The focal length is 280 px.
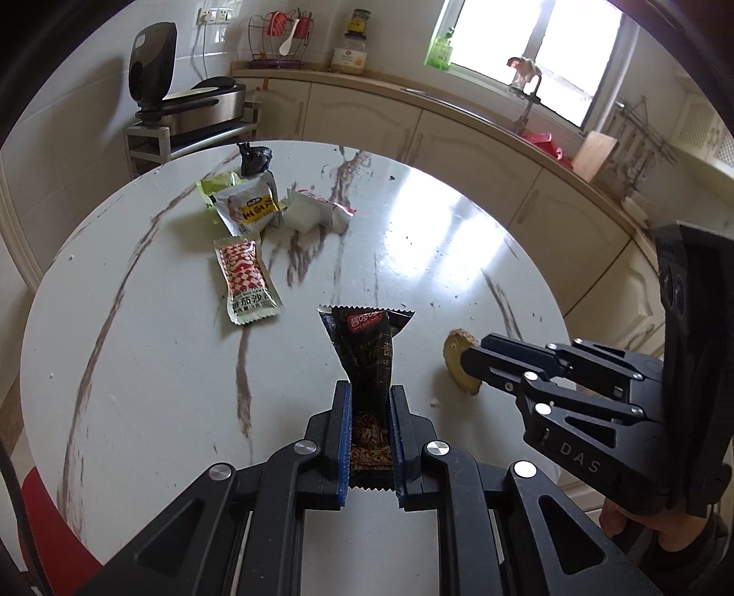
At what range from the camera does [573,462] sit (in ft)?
0.268

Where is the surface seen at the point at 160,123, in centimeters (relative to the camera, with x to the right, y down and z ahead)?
(-58.7, -56.0, 50.7)

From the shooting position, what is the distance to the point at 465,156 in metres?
0.776

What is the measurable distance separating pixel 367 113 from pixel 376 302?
35.03 inches

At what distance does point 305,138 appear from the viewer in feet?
3.021

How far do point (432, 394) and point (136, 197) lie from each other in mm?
383

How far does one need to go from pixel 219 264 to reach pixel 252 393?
11.3 cm

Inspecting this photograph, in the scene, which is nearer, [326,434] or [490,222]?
[326,434]

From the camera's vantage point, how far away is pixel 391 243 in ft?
0.873

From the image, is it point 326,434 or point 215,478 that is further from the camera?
point 326,434

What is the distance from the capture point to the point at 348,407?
102 millimetres

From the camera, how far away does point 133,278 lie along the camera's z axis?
0.176 metres

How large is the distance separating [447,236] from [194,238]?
0.258 metres

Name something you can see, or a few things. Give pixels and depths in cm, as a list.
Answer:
- counter (138, 367): 13.8 cm
- black sachet (367, 349): 12.0 cm

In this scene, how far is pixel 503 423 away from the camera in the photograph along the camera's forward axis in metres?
0.174

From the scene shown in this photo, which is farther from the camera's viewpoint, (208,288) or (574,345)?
(208,288)

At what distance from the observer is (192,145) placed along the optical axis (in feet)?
2.043

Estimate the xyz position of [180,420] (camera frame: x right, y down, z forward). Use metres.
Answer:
(-0.104, 0.056, 0.129)
